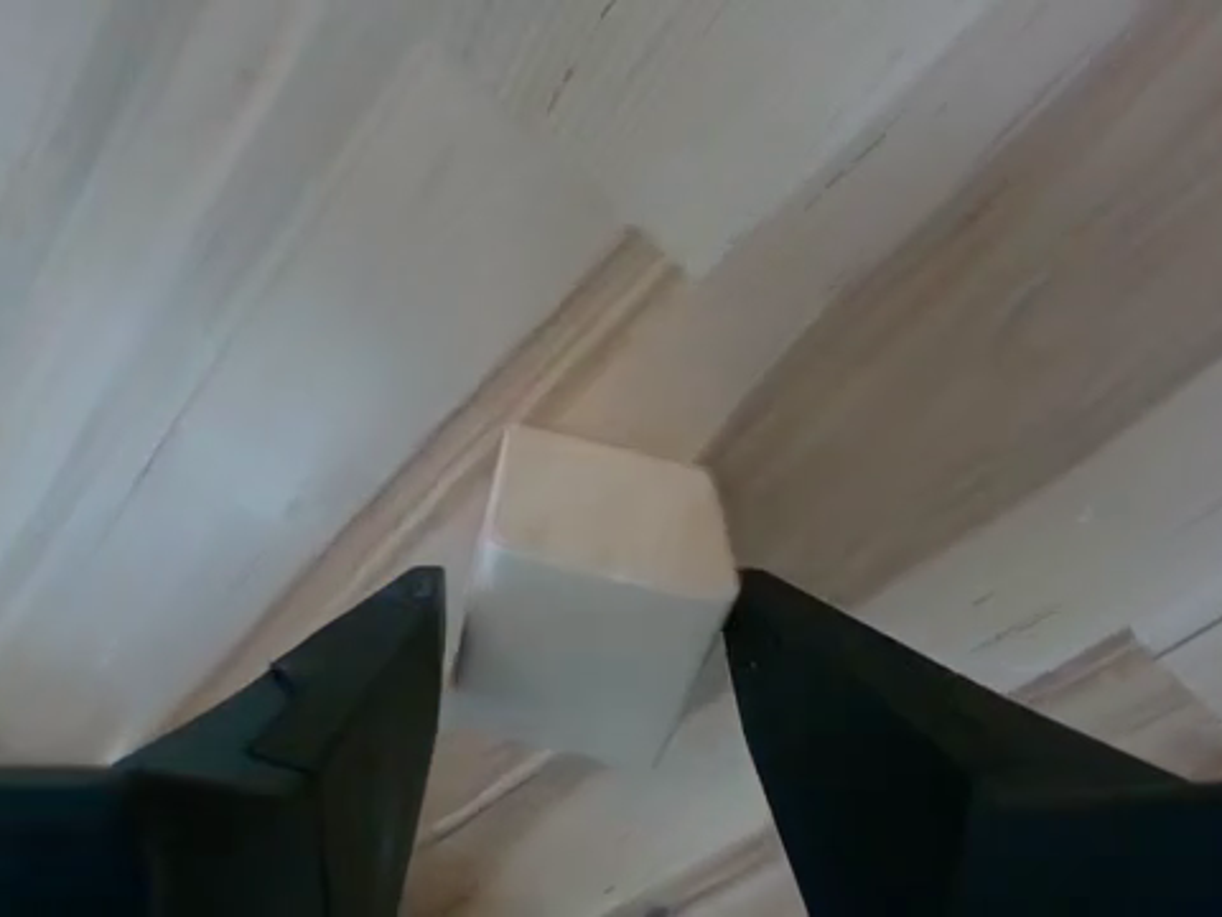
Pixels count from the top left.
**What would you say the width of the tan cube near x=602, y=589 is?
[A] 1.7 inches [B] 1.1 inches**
[B] 1.1 inches

